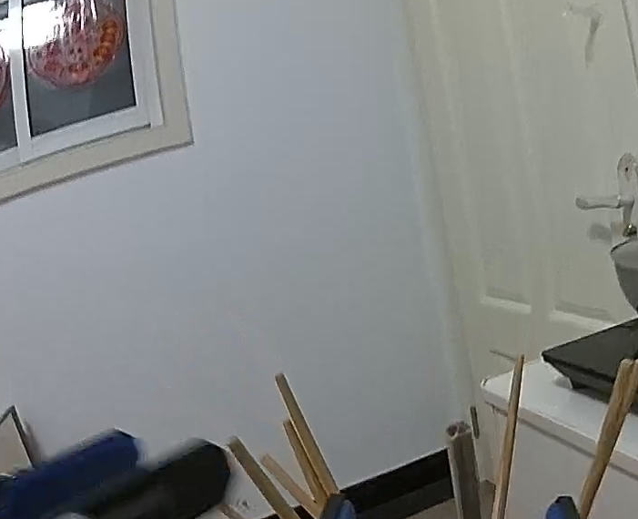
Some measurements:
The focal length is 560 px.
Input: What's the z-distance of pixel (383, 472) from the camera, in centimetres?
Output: 176.3 centimetres
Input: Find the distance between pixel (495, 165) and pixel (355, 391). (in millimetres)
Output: 821 millimetres
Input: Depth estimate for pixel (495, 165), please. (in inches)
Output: 53.3 inches
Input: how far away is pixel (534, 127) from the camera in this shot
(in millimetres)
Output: 1170 millimetres
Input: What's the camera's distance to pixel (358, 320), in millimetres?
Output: 1718 millimetres
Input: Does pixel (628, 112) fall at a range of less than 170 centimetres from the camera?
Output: Yep
